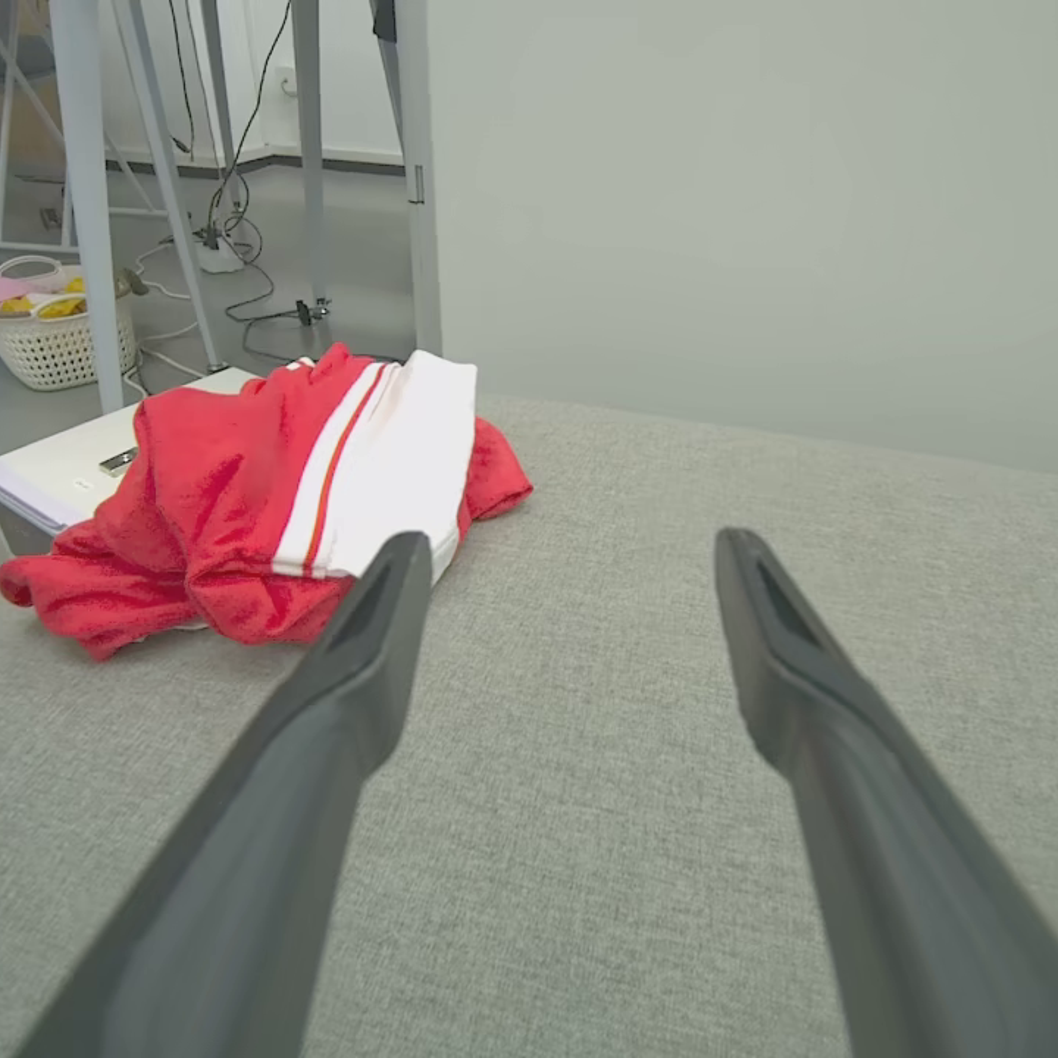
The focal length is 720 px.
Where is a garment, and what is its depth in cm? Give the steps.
Pixel: (285, 472)
Edge pixels: (226, 395), (293, 641)
Size in pixels = sqrt((293 - 226)^2 + (641 - 395)^2) = 255 px
Actual size ≈ 10.2 cm
Depth = focal length * actual size / size in pixels = 720 * 10.2 / 255 = 28.8 cm
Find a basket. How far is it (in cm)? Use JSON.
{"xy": [44, 347], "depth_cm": 118.9}
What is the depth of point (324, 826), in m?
0.070
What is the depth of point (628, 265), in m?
0.651
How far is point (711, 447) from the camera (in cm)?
43.0
